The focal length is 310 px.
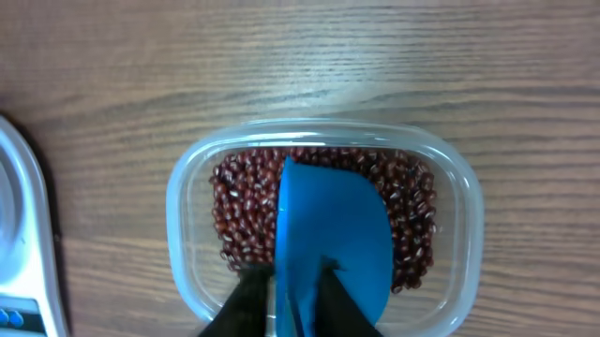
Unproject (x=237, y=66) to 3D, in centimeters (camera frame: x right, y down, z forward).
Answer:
(-4.3, -7.2, 21.9)

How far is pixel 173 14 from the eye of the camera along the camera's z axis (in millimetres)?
219

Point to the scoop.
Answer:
[333,225]

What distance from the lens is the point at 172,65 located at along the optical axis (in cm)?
22.5

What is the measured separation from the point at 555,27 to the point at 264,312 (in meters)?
0.239

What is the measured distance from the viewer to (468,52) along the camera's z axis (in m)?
0.197

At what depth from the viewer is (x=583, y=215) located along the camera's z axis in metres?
0.202

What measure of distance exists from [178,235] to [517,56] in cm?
23.5

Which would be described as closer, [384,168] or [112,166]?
[384,168]

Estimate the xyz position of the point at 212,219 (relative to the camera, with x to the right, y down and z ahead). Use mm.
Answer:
(-67, 42, 240)

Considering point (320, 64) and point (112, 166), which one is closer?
point (320, 64)

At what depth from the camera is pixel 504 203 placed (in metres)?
0.208

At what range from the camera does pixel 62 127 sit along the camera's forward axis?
246mm

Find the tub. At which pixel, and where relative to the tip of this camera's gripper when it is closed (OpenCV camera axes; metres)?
[188, 188], offset (-0.059, -0.023, 0.072)

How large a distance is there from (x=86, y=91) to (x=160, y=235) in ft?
0.423

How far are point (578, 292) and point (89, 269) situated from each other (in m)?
0.382

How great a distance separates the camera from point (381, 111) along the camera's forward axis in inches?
8.25

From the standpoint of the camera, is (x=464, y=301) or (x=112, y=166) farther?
(x=112, y=166)

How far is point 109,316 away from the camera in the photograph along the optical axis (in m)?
0.269
